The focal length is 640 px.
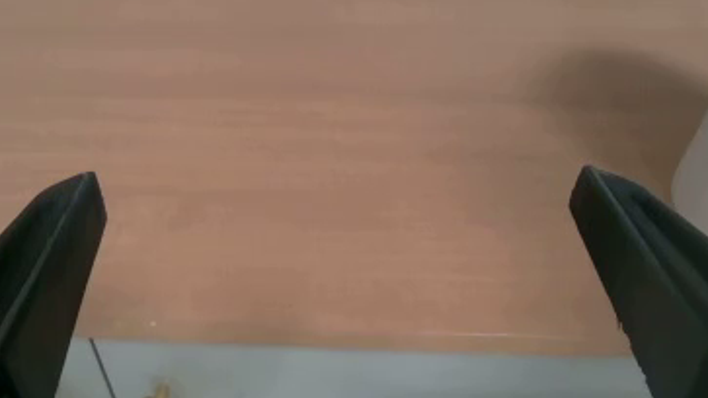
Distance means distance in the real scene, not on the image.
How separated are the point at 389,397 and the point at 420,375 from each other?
0.103 ft

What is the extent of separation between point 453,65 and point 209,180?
0.273m

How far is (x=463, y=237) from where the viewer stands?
42.9cm

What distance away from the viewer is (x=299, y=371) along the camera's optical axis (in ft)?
1.291

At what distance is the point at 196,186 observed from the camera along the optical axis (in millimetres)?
454

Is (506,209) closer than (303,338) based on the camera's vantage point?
No

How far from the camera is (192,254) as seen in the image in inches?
15.81

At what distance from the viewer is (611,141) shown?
52.6 centimetres

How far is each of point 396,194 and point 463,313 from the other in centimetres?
11.2

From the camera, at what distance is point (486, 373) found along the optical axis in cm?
40.3

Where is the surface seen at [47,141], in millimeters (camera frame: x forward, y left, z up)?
(486, 244, 46)

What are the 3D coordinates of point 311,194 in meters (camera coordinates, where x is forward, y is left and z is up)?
(0.454, 0.031, 0.004)

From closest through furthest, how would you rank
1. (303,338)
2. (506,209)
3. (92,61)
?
(303,338), (506,209), (92,61)

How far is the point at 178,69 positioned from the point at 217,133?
114mm

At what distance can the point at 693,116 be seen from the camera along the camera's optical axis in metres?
0.558

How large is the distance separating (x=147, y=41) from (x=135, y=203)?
9.67 inches

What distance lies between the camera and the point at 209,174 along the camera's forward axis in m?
0.465

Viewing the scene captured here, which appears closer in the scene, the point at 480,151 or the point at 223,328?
the point at 223,328

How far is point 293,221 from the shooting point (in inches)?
16.98

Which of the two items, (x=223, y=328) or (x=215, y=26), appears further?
(x=215, y=26)

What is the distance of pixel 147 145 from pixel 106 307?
164mm

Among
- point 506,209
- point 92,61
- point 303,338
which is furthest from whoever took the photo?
point 92,61

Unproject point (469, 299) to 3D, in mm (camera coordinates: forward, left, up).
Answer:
(387, -69, -60)
